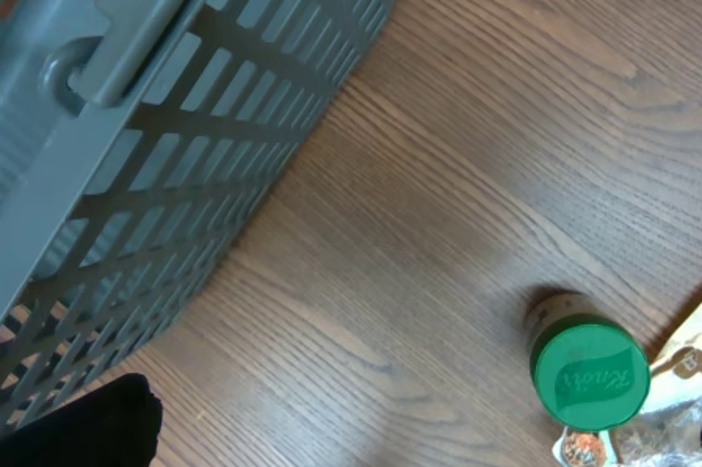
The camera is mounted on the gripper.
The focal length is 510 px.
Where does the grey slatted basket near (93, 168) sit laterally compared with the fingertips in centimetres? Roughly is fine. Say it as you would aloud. left: nine centimetres
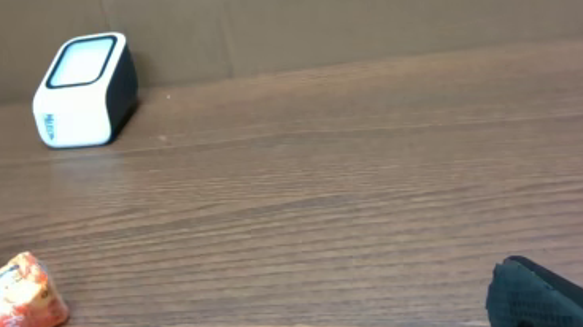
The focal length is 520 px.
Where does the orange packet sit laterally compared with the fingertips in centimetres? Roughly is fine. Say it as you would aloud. left: fourteen centimetres
